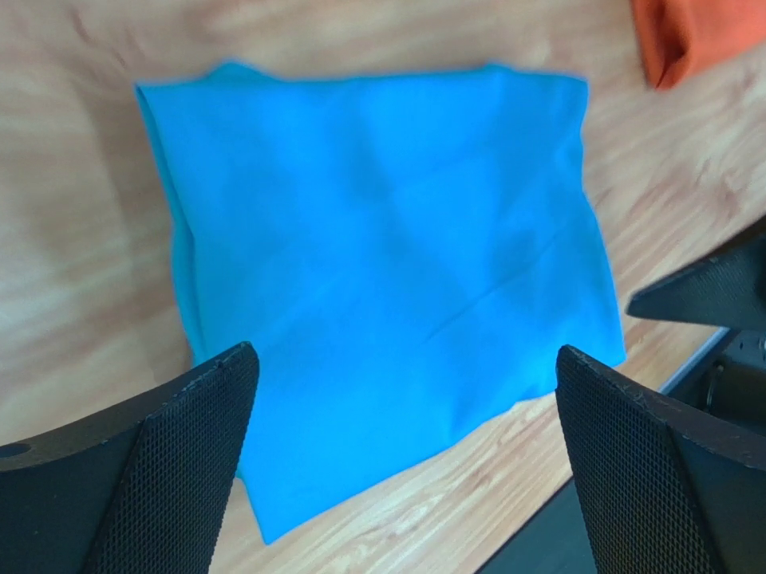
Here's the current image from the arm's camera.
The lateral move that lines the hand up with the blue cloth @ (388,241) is 1.0 cm left.
